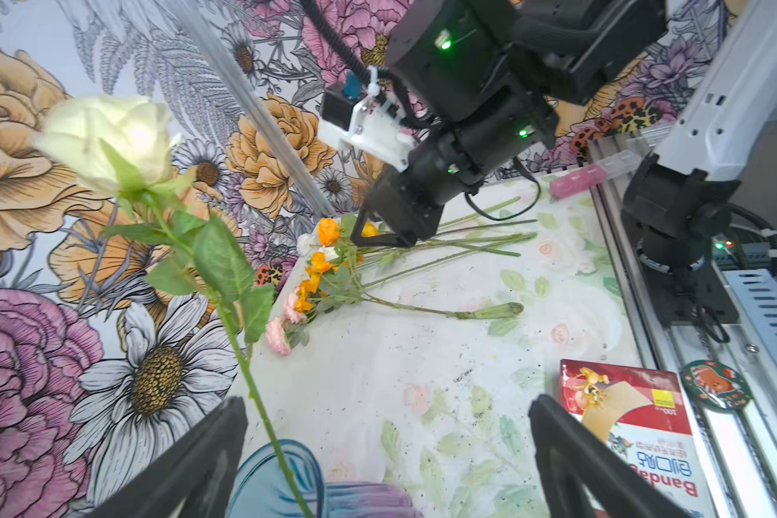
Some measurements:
### How far and in which direction is the round cartoon badge from the gripper's fingertips? Give it as x, y, z in centimetres using camera axes x forward, y left, z up.
(21.7, -34.6, -8.4)

### How would the fingertips need to move, in centimetres along the camera axes x forward, y left, z up, to reach the cream rose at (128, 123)? Give x, y, z.
(9.1, 16.4, 12.4)

